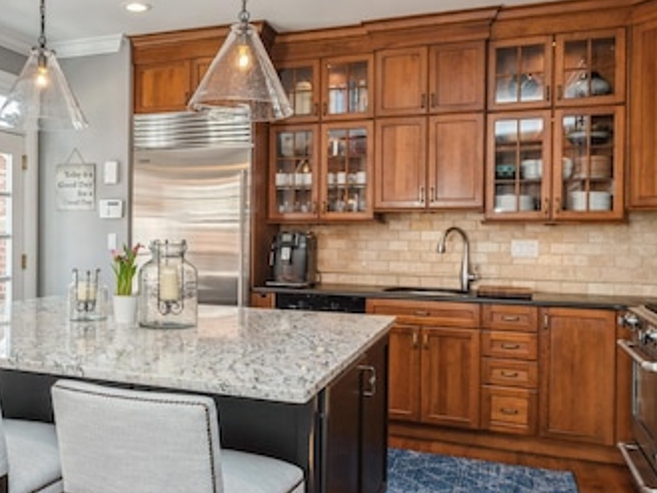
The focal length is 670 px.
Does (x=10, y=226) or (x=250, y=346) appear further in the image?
(x=10, y=226)

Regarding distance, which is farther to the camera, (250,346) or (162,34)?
(162,34)

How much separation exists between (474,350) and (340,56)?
211 centimetres

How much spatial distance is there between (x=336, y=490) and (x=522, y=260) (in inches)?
118

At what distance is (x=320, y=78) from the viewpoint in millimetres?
4701

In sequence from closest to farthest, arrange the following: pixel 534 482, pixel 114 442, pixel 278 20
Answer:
pixel 114 442, pixel 534 482, pixel 278 20

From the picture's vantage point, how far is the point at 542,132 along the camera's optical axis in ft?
14.5

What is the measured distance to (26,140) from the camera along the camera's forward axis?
15.0 feet

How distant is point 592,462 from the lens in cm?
411

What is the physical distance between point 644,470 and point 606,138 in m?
1.98

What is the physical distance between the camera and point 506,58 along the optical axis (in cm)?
448

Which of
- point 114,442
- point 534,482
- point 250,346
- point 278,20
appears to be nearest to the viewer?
point 114,442

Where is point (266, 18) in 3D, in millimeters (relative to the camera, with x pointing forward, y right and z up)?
(4335, -411, 1475)

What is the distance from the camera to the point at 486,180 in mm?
4478

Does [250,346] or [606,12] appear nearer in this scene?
[250,346]

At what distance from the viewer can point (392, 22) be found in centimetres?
445

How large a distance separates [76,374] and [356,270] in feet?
11.1

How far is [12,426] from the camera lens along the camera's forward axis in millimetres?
1959

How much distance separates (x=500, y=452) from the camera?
4.20m

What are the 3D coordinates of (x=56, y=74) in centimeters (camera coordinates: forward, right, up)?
(256, -109, 69)

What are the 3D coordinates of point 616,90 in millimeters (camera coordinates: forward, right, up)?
(4313, 1659, 921)

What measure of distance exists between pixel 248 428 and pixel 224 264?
8.52 feet

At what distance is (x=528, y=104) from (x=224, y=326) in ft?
9.05
